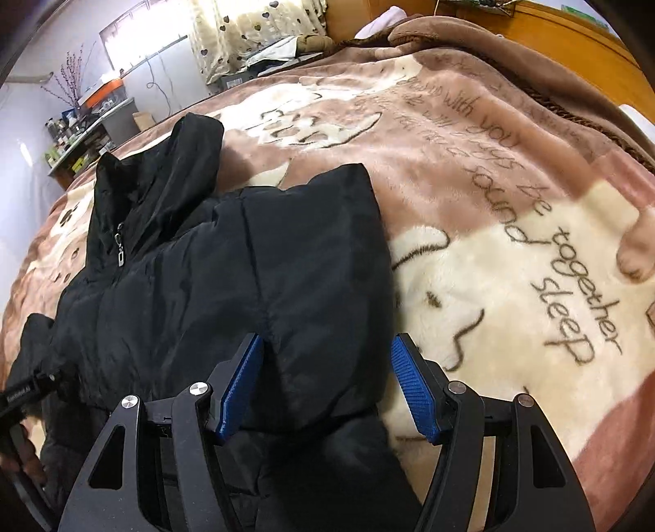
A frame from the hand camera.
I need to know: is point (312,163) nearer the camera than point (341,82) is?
yes
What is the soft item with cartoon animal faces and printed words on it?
It is a fuzzy blanket spread out under the clothing.
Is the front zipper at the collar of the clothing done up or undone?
Done up
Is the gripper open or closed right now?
The gripper is open, with its two jaws spread apart.
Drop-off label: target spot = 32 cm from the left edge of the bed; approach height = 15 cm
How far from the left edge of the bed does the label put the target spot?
32 cm
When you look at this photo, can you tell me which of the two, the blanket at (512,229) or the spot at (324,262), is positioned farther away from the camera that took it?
the blanket
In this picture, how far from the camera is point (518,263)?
18 cm
